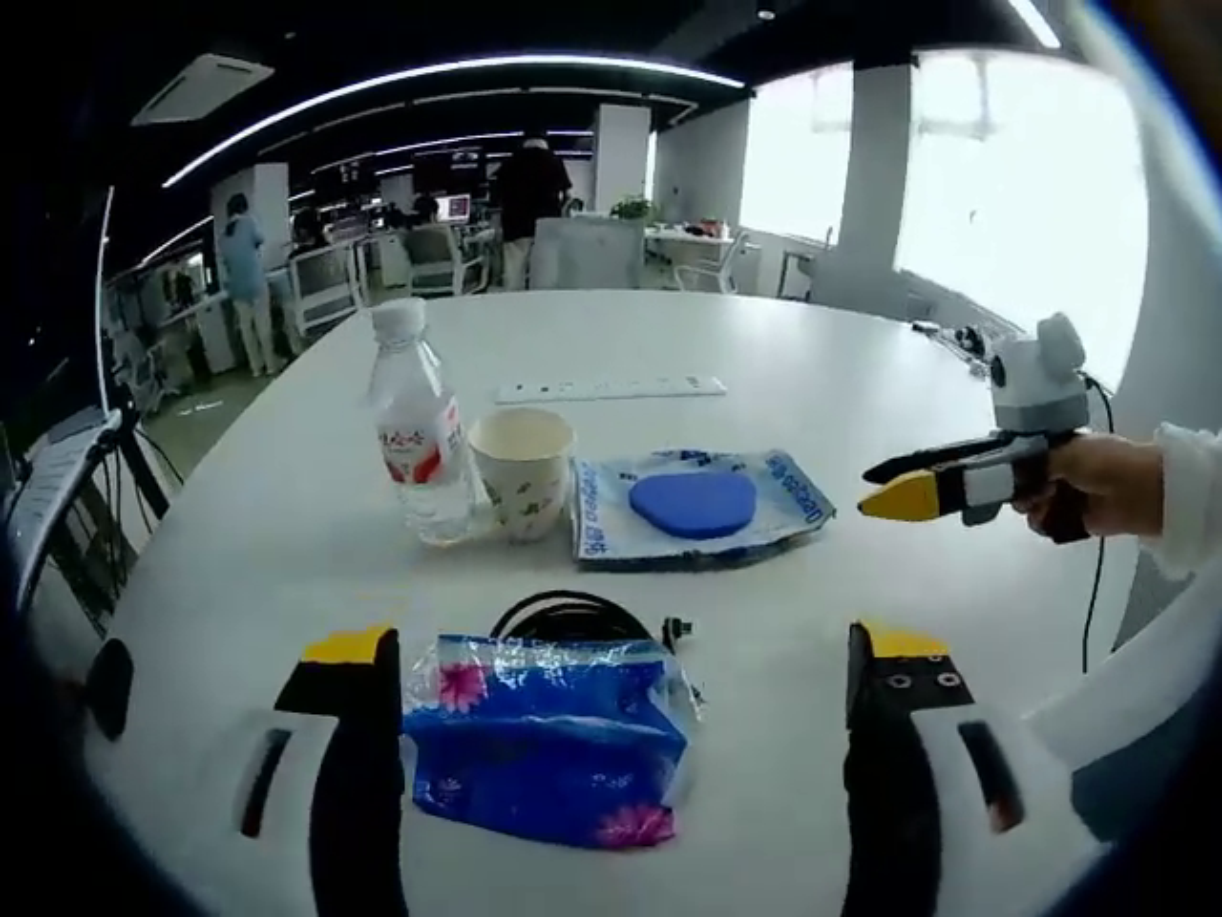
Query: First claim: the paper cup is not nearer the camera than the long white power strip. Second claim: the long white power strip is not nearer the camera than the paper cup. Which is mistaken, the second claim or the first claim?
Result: The first claim
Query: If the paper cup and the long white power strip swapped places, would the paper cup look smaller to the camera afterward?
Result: Yes
